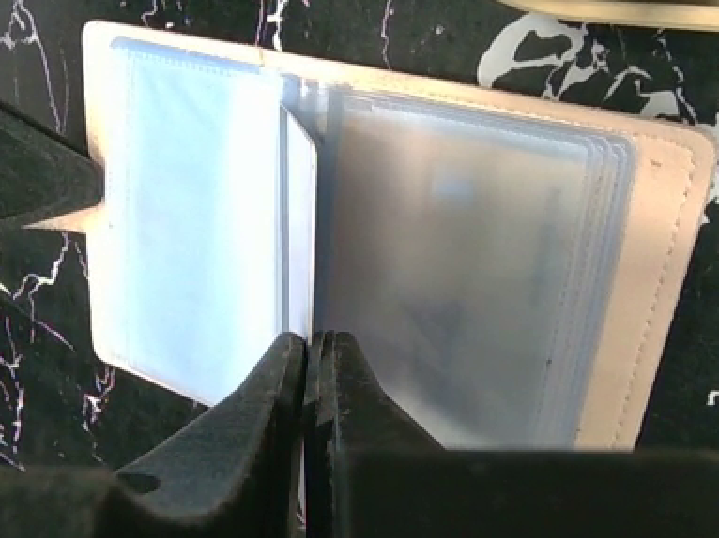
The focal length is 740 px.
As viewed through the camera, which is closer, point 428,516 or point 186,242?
point 428,516

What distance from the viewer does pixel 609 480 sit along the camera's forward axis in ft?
0.111

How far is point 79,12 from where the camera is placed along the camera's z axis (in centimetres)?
19.9

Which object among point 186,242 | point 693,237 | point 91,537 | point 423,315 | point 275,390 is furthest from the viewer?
point 186,242

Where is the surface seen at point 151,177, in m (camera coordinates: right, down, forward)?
(-0.057, -0.025, 0.200)

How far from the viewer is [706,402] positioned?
151 mm

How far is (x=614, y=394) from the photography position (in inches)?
6.28

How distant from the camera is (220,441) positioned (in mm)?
87

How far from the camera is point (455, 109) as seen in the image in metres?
0.155

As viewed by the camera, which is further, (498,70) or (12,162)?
(12,162)

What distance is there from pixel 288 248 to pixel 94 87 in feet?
0.246

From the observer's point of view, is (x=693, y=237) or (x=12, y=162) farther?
(x=12, y=162)

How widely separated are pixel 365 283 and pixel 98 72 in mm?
96

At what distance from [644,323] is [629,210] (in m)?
0.025

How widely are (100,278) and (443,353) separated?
11.2 cm

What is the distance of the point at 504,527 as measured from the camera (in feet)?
0.106

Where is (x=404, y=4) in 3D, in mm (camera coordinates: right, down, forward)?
(10, -56, 156)

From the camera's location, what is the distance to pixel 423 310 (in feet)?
0.577

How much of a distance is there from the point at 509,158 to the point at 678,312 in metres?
0.046

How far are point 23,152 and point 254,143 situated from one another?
60 mm

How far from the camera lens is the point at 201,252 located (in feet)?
0.655

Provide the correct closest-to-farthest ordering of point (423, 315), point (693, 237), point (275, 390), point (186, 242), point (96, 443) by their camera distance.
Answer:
1. point (275, 390)
2. point (693, 237)
3. point (423, 315)
4. point (186, 242)
5. point (96, 443)

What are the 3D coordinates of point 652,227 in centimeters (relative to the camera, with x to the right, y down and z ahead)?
(5.7, -0.8, 14.3)
